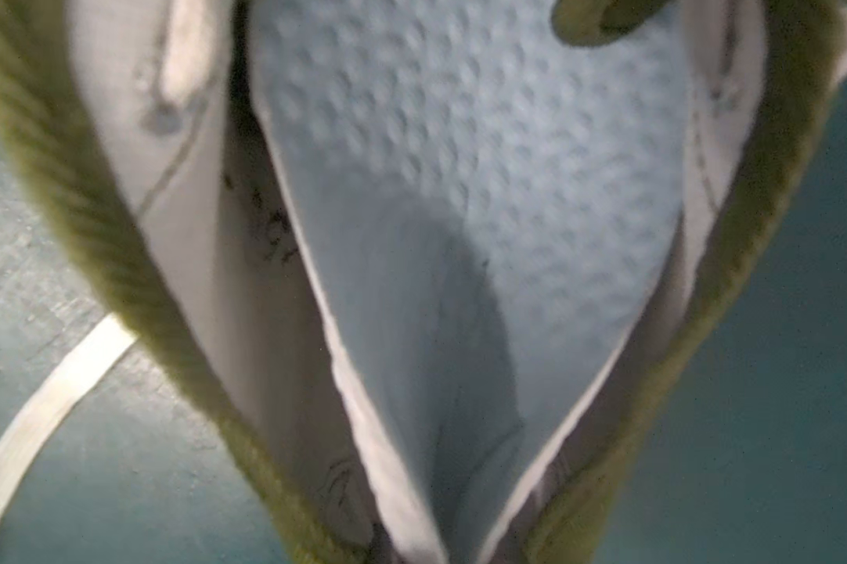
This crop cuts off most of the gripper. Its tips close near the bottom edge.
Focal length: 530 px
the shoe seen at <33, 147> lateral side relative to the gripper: left
